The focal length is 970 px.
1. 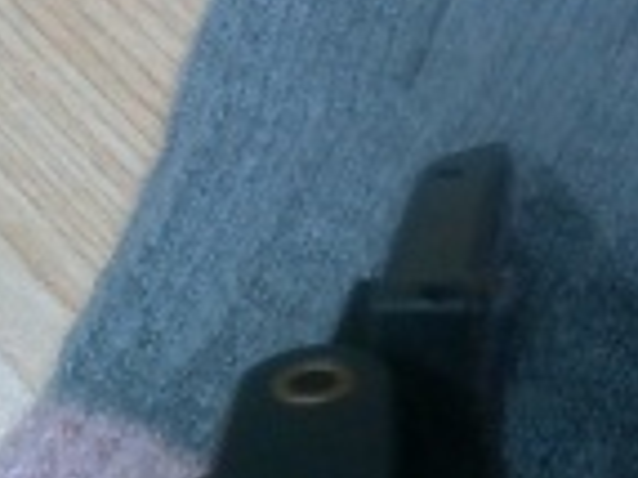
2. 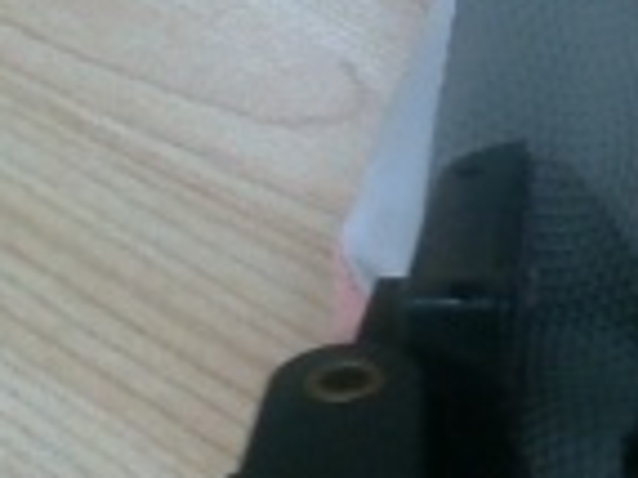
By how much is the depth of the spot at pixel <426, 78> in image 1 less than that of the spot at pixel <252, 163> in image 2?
3.0 cm
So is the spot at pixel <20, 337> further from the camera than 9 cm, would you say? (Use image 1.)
yes
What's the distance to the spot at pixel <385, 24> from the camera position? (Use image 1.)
about 11.2 cm
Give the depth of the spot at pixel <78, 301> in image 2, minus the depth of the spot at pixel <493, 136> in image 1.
3.4 cm
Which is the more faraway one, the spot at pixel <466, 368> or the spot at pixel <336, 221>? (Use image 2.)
the spot at pixel <336, 221>
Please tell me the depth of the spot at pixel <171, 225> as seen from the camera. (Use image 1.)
about 11.4 cm
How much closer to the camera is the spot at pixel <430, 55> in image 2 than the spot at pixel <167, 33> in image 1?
4.1 cm
